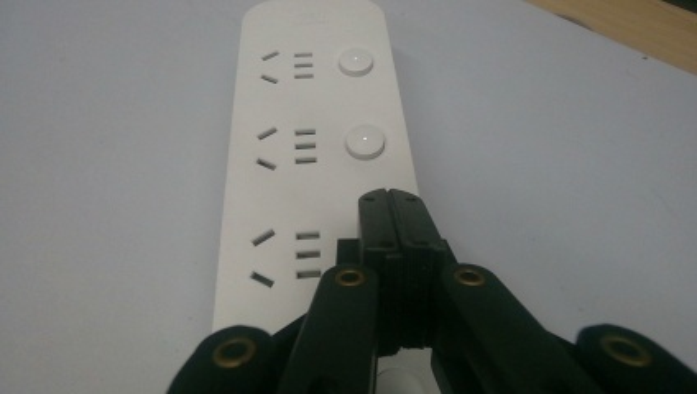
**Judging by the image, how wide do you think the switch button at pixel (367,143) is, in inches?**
About 0.5 in.

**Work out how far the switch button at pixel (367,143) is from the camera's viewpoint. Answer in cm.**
About 13.1 cm.

